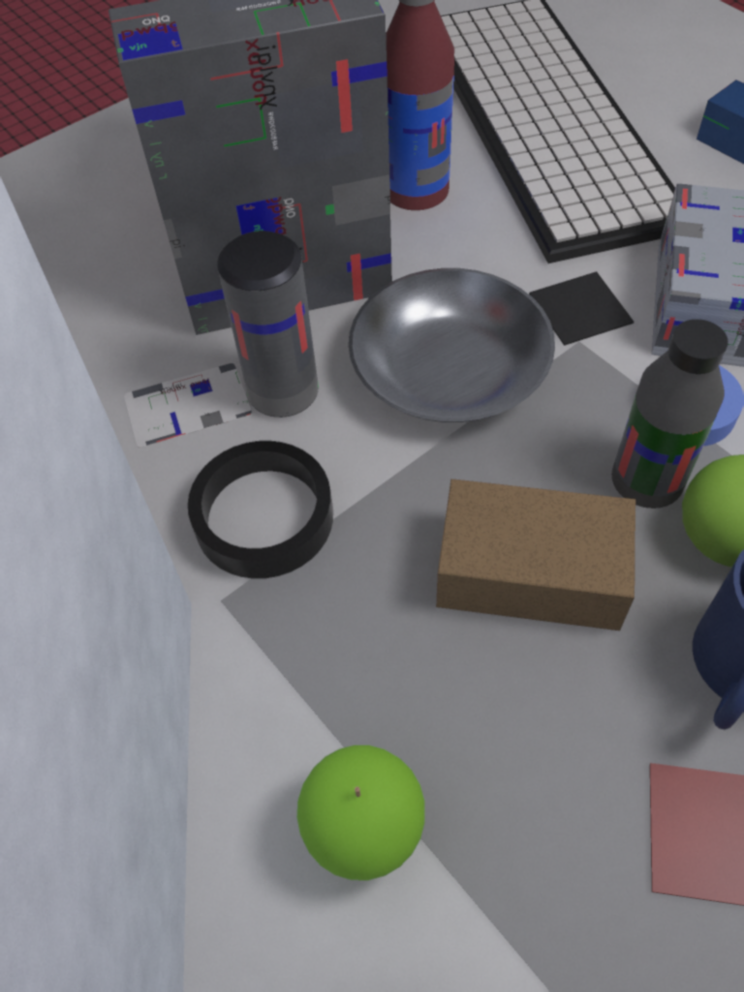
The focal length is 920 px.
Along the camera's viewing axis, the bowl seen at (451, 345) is 27.6 inches out.
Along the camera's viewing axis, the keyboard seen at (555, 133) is 32.2 inches out.
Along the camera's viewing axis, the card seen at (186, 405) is 27.0 inches out.
